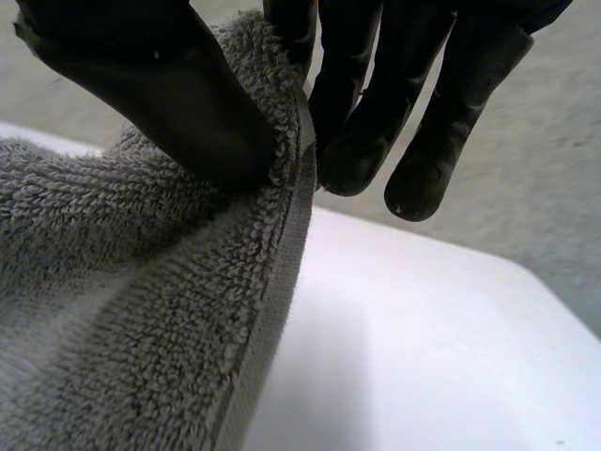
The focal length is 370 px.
Could you estimate how far the wall near (545, 188) is from the camera? Report lengths in inches.
23.5 inches.

By what amount is the surface at (563, 126) deeper than the surface at (407, 359)? Report lengths in inches.
9.7 inches.

Quick check: how far is the surface at (563, 126) from the counter near (423, 339)? Report lengths in inches.
17.5 inches.

how far past the surface at (472, 394) is the surface at (461, 176), depth-wise
Report lengths in inches.
12.4 inches.

Estimate the camera's range to the surface at (350, 298). Report lengths in inches.
15.6 inches.

If you stretched a string from the wall near (545, 188) straight to the surface at (407, 359), how long would it be? Report lengths in inches.
17.8 inches.

Estimate depth: the counter near (423, 339). Report lengths in inches.
13.7 inches.

How far away does the surface at (350, 278) sit from the point where this was shot? Report lengths in inches.
17.3 inches.

